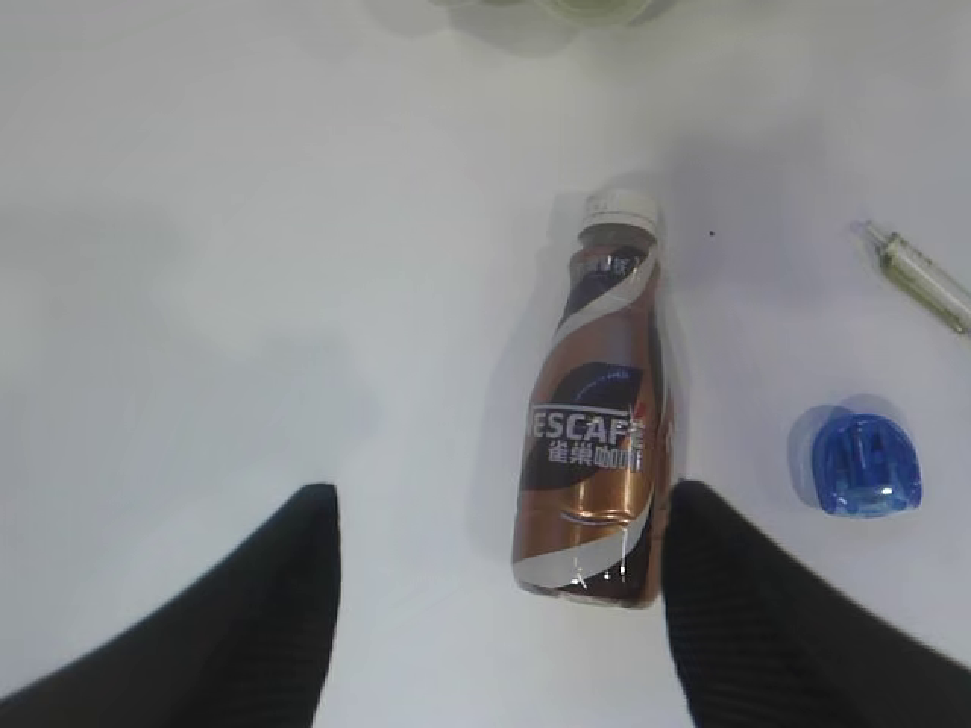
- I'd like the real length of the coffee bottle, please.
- 16.2 centimetres
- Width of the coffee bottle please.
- 5.4 centimetres
